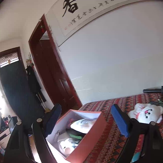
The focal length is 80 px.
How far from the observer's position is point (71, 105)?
6.658 feet

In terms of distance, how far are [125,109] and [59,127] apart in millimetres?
531

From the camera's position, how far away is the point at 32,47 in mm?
1493

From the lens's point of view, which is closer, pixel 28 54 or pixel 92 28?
pixel 92 28

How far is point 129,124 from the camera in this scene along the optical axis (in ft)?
0.21

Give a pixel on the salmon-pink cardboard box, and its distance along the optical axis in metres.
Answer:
[86,144], 0.280 metres

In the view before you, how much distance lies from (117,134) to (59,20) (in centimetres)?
134.5

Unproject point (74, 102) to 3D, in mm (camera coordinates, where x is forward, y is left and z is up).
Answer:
(2125, 193, -608)

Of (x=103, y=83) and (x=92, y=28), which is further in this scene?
(x=103, y=83)

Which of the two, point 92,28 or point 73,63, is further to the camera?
point 73,63

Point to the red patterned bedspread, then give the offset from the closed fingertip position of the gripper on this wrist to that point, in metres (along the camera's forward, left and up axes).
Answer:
(117, 141), offset (0.153, -0.181, -0.281)

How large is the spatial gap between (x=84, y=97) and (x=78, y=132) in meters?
0.66

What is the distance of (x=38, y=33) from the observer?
4.192ft

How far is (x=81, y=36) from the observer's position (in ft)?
2.45

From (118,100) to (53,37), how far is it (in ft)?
3.84

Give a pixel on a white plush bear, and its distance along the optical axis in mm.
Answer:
[147, 112], 254 mm

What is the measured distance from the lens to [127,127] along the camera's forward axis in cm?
6.1

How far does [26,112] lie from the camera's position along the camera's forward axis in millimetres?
1728

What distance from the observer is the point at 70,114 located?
605 millimetres

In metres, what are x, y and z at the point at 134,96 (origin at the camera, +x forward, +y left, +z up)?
(0.580, -0.490, -0.134)
